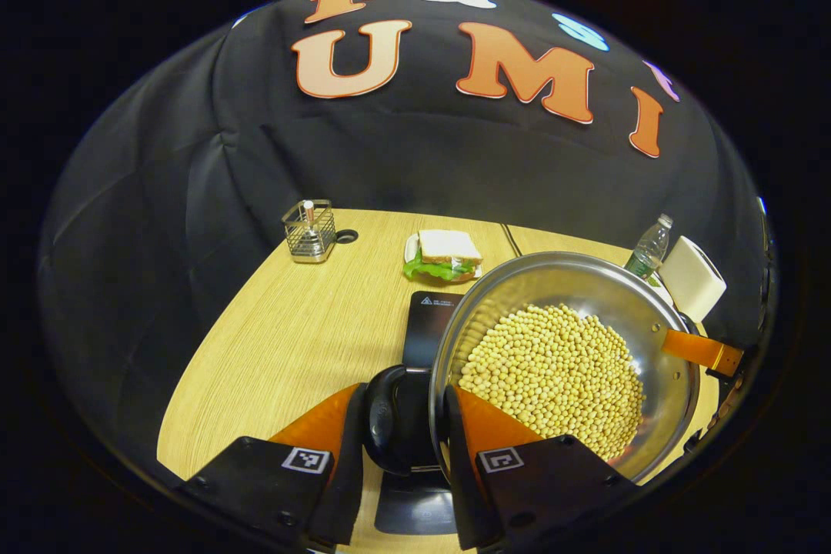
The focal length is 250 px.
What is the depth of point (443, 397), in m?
0.126
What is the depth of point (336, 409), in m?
0.108
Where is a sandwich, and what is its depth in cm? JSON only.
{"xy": [443, 255], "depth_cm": 42.4}
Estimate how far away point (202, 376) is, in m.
0.240
